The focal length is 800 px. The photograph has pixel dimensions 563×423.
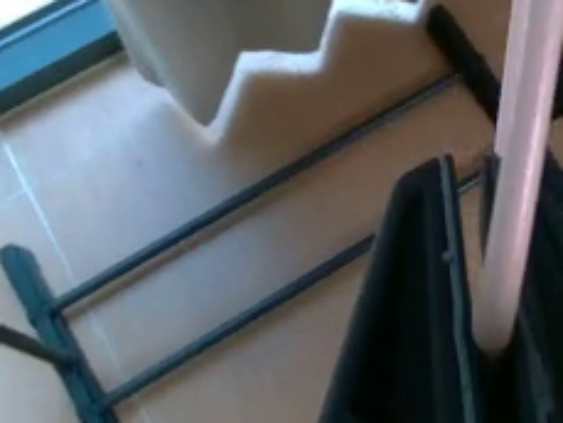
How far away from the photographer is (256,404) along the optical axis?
1.145m

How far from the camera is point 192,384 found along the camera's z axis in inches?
45.98

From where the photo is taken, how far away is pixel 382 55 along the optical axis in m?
1.295

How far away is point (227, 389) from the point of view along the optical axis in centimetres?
115.8

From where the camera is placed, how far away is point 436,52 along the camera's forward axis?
128.2 centimetres

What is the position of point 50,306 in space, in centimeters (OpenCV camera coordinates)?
(-32.3, 13.6, 120.9)

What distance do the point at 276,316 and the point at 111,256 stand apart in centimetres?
26.5

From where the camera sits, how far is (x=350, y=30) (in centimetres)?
131.7

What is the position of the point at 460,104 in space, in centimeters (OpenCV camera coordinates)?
(28.6, -17.0, 124.5)

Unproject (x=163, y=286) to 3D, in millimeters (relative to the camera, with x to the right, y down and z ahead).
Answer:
(-167, 111, 1220)

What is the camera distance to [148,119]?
1.315 metres

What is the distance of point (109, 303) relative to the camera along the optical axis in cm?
122.4

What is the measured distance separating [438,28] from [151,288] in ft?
1.993

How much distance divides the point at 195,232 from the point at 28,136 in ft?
1.048

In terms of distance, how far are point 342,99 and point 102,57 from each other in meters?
0.397

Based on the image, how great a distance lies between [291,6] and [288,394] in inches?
21.61

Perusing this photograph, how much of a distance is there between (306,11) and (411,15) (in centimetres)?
21.8

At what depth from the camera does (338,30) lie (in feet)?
4.331
